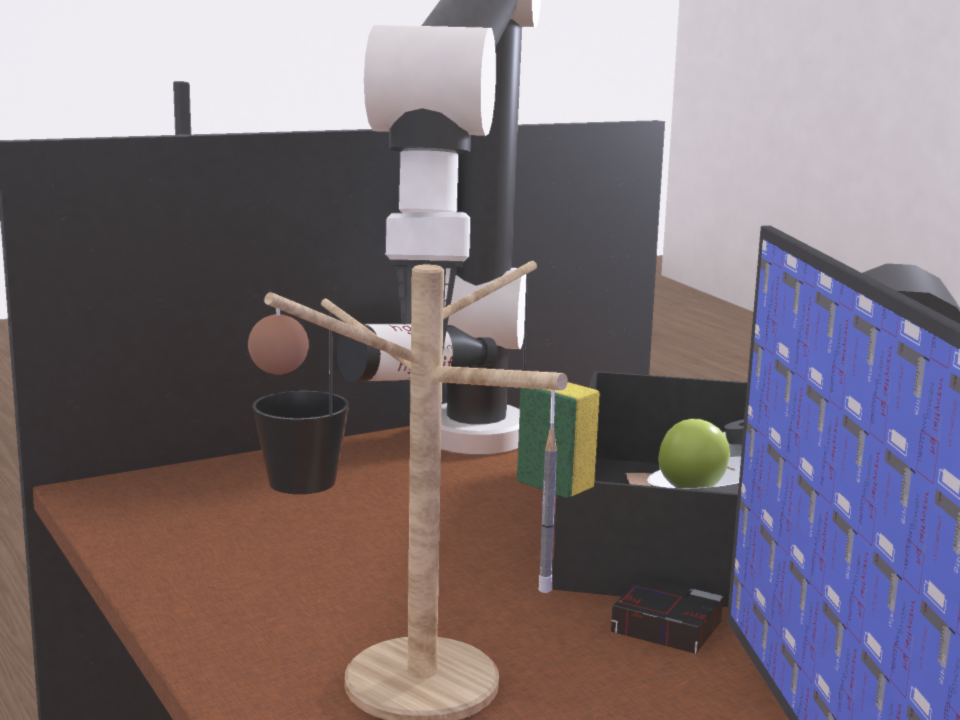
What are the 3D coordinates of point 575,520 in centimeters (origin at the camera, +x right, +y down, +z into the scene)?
(9.6, 16.1, 128.4)

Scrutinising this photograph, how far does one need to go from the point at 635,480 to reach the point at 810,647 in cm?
71.7

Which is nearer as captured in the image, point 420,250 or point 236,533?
point 420,250

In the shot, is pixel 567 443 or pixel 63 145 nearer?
pixel 567 443

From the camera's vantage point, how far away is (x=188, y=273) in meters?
1.58

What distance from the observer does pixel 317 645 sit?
1.18 metres

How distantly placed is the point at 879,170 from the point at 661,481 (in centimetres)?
375.8

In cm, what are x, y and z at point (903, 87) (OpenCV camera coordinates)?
(156.1, -100.4, 472.4)

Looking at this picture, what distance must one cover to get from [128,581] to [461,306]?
1.646ft

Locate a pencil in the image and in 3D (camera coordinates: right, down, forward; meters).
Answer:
[548, 513], at (0.052, 0.117, 0.976)

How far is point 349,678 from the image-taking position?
1.10 meters

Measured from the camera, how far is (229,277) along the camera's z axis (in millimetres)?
1605

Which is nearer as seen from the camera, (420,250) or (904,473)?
(904,473)

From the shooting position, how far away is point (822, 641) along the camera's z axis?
81.4 cm

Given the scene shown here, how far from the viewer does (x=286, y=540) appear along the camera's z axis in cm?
141.0

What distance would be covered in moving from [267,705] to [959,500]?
0.65m

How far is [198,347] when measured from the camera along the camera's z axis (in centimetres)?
160.7

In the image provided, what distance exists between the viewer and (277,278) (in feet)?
5.38

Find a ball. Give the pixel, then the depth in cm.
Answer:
(278, 344), 89.7 cm
